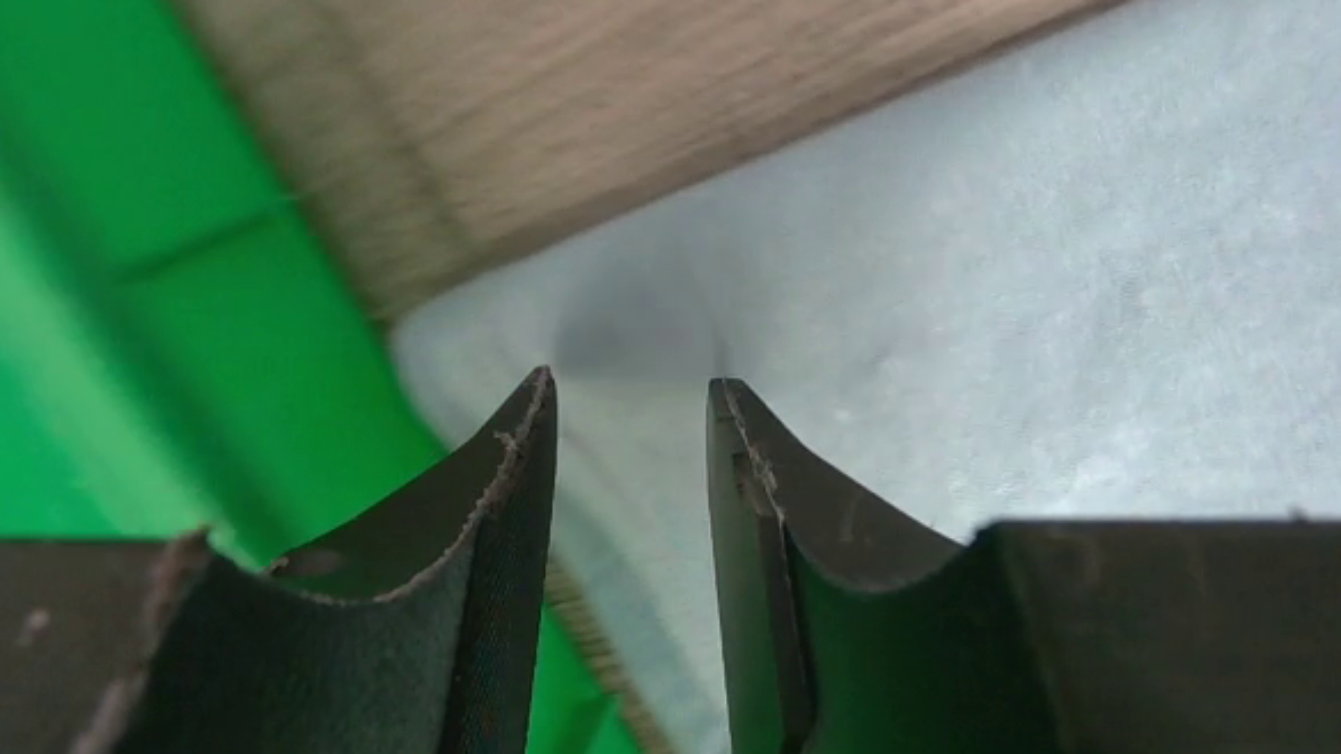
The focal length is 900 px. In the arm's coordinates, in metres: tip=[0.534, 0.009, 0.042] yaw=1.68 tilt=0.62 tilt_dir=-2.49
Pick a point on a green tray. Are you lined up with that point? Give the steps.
Green tray: at (154, 363)
Spot straight below the gripper: (670, 347)
Gap right in the image ≈ -0.060 m
Gap up in the image ≈ 0.012 m
Image right, in the arm's axes = (cos(yaw), sin(yaw)) = (cos(1.68), sin(1.68)) = (-0.109, 0.994)
Image up, in the arm's axes = (-sin(yaw), cos(yaw)) = (-0.994, -0.109)
Move = gap right × image right + gap up × image up = -0.060 × (-0.109, 0.994) + 0.012 × (-0.994, -0.109) = (-0.005, -0.061) m
New position = tip + move = (0.534, 0.009) + (-0.005, -0.061) = (0.529, -0.052) m
Distance to move = √((-0.005)² + (-0.061)²) = 0.061 m
Lined up (within 0.02 m)? 0.061 ≥ 0.02, so no
